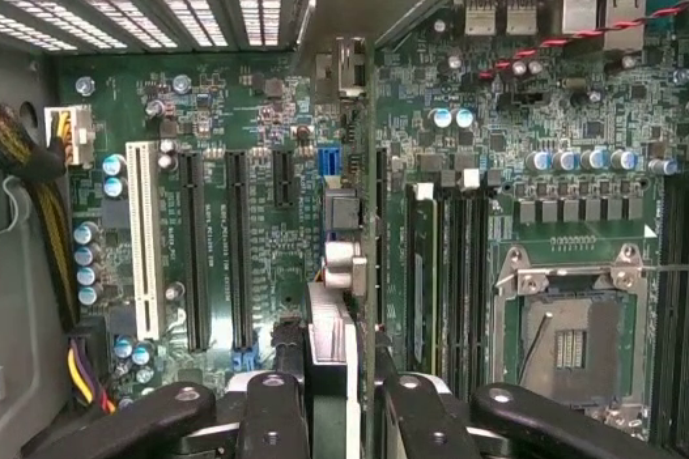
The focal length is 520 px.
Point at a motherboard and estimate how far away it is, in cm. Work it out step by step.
Location: (506, 188)
Edge pixels: (70, 184), (670, 222)
Size in the image = √((670 − 70)² + (222 − 184)²) = 601 px
Physical size ≈ 28.1 cm
Depth = focal length × physical size ÷ size in the image = 520 × 28.1 ÷ 601 = 24.3 cm
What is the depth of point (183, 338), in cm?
23.7
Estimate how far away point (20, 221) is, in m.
0.187
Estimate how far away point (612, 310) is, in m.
0.246
